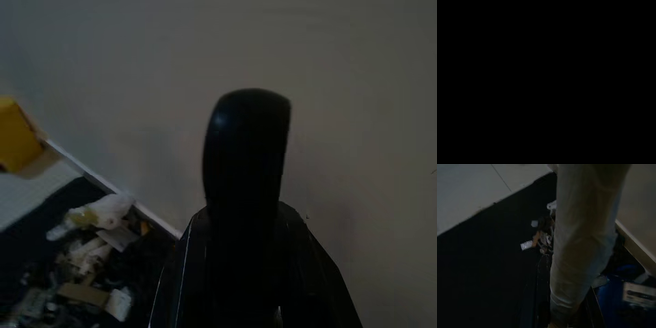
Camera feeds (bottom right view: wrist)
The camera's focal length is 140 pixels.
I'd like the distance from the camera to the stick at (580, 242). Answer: 51 millimeters
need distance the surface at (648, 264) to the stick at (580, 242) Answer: 814 millimeters
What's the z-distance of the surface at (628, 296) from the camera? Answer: 680 millimeters
